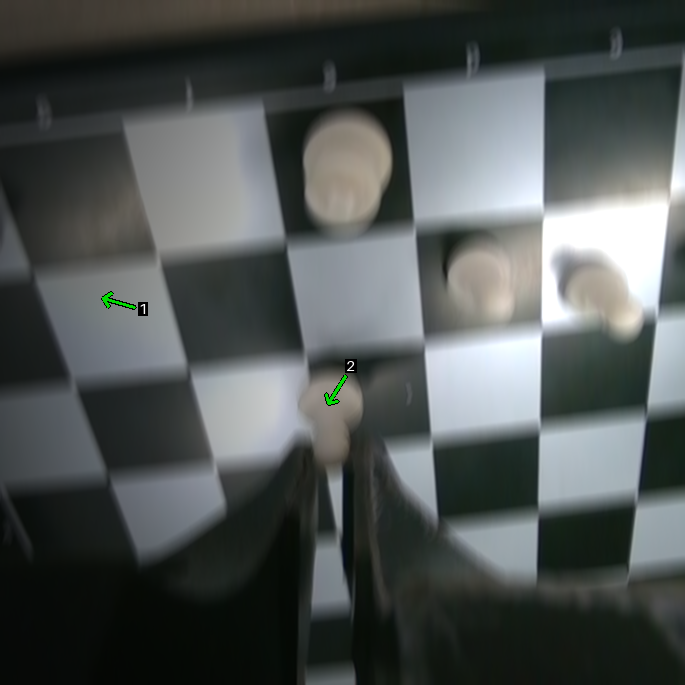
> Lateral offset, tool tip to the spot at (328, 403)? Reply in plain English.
About 0.3 cm left.
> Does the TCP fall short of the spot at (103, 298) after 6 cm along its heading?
no
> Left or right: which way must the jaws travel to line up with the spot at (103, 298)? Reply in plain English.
Left, as far as I can tell.
